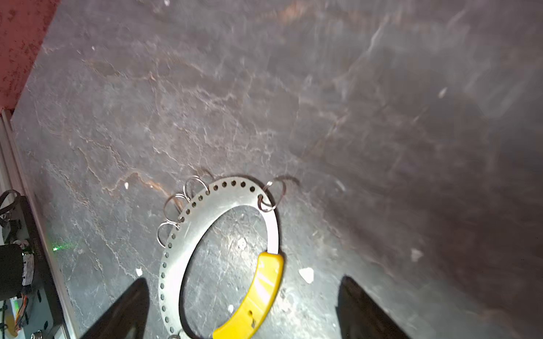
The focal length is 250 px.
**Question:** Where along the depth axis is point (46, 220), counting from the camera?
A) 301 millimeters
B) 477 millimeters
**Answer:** A) 301 millimeters

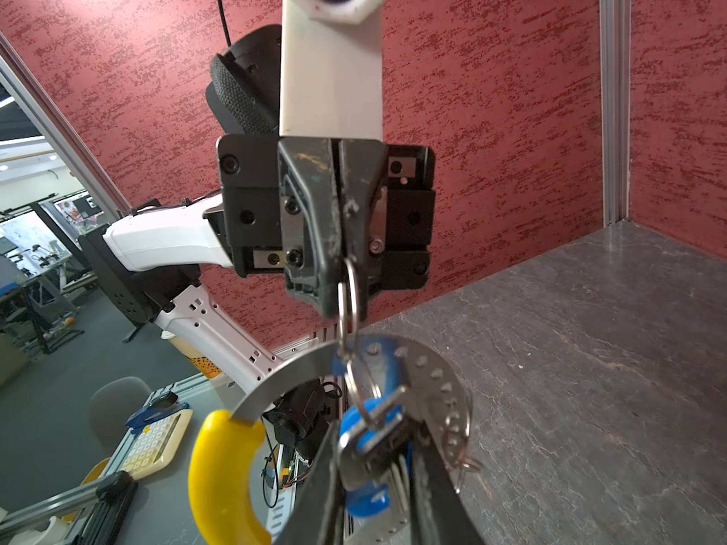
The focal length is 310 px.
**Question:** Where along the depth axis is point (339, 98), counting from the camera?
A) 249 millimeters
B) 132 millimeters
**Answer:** B) 132 millimeters

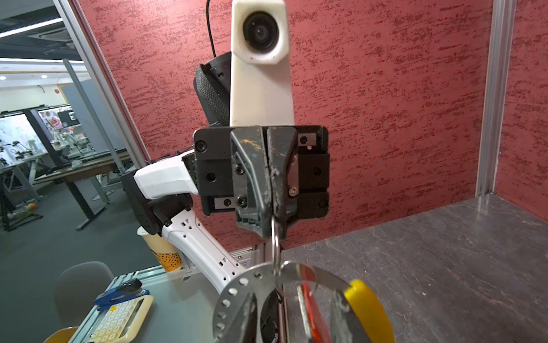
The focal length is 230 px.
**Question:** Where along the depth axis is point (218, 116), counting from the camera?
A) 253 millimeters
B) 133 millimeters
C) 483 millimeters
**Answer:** A) 253 millimeters

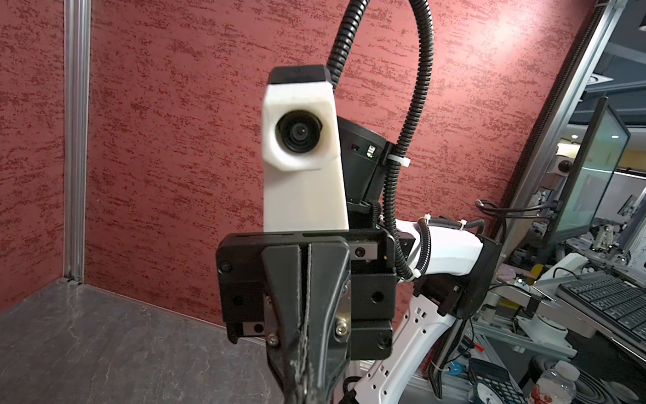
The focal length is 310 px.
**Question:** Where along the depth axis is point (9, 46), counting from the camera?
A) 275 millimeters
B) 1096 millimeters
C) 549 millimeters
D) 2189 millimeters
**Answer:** C) 549 millimeters

